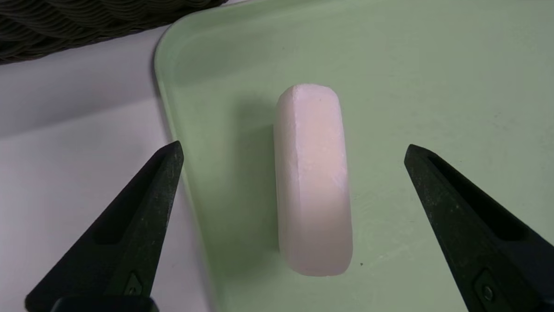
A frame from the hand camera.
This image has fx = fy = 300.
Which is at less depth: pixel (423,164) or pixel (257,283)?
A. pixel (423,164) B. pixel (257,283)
A.
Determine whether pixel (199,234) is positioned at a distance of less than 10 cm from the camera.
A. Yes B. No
B.
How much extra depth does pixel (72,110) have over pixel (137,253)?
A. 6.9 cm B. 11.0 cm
B.
